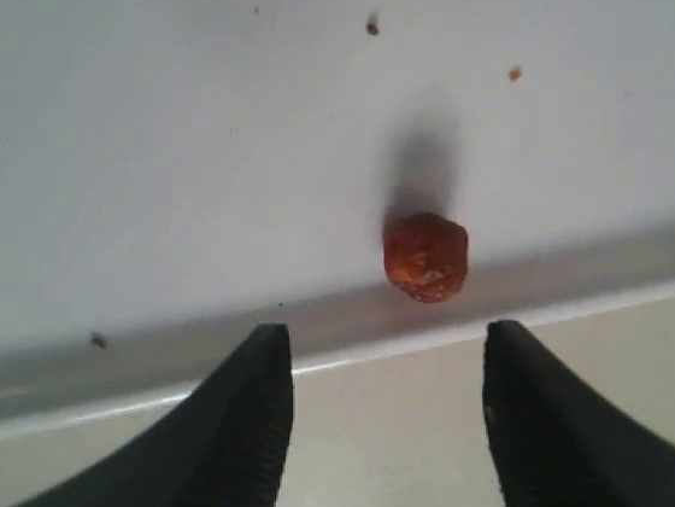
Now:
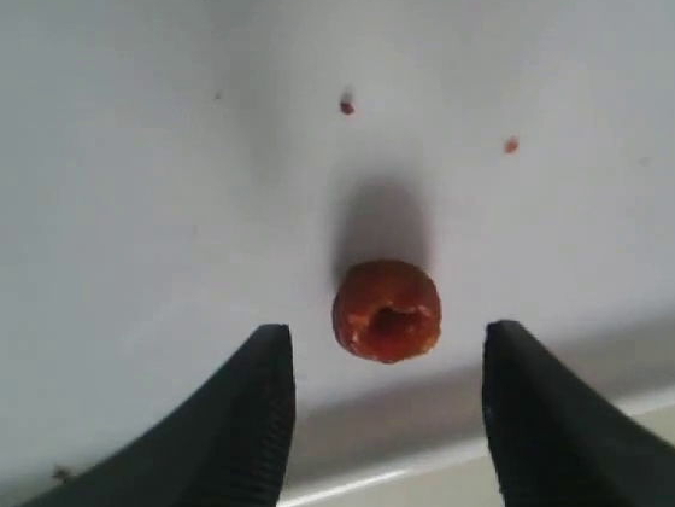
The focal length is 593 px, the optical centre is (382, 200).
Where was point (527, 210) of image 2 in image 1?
[524, 134]
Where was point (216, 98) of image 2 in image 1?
[255, 13]
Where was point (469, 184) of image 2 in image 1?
[476, 107]
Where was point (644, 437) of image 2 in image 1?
on the gripper
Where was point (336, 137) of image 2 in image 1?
[362, 56]
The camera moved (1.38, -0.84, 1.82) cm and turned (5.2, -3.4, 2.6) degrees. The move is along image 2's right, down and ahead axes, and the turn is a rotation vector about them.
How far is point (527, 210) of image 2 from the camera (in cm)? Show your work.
Match in image 1: (524, 134)
Lens distortion: small
Corrected for the turn = (524, 134) rotated by (-5.2, 3.4, -2.6) degrees = (559, 180)
Disparity in x = 559 − 527 = 32 px
Pixels from centre = 559 − 382 = 177 px
Depth = (focal length × move right − pixels from centre × move ahead) / disparity = (593 × 1.38 − 177 × 1.82) / 32 = (818.34 − 322.14) / 32 = 496.2 / 32 = 15.5 cm
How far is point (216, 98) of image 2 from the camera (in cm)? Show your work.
Match in image 1: (255, 13)
Lens distortion: small
Corrected for the turn = (255, 13) rotated by (-5.2, 3.4, -2.6) degrees = (287, 77)
Disparity in x = 287 − 216 = 71 px
Pixels from centre = 287 − 382 = -95 px
Depth = (focal length × move right − pixels from centre × move ahead) / disparity = (593 × 1.38 − (-95) × 1.82) / 71 = (818.34 − (-172.9)) / 71 = 991.24 / 71 = 14.0 cm
